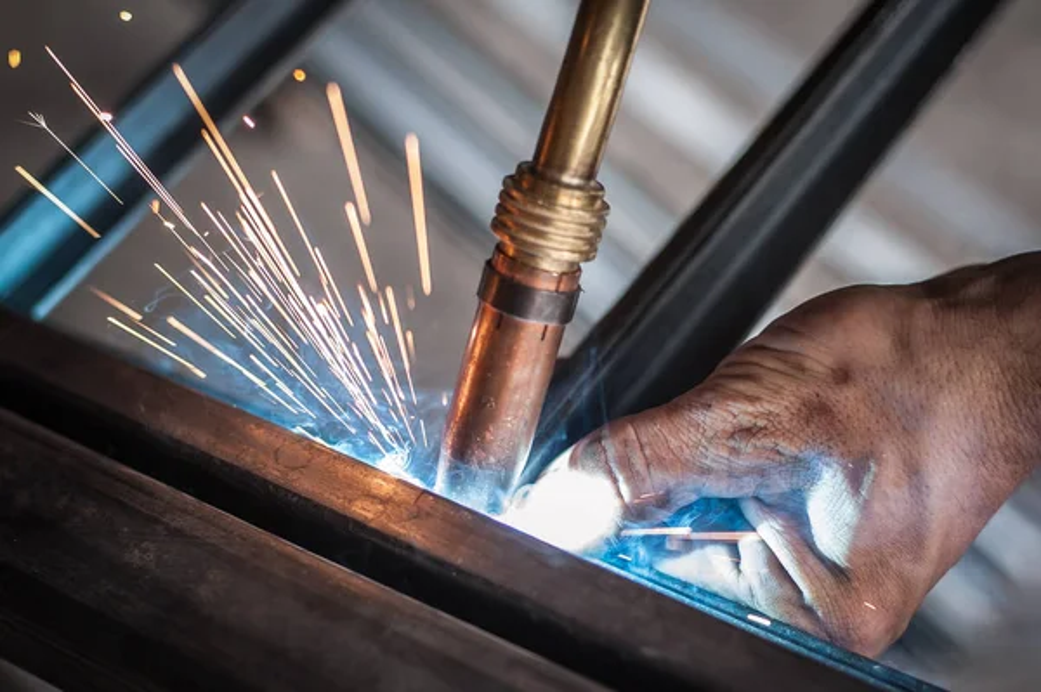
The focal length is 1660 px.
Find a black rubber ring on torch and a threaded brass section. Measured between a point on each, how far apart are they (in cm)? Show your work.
Black rubber ring on torch: at (526, 299), depth ≈ 36.4 cm
Threaded brass section: at (549, 221), depth ≈ 35.5 cm
Difference across the image ≈ 1.7 cm
Depth difference = 36.4 - 35.5 = 0.9 cm
Straight-line distance = √(difference across the image² + depth difference²) = √(1.7² + 0.9²) = 1.9 cm
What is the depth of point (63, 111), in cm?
54.1
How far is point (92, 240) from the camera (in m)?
0.505
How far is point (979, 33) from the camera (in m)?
0.523
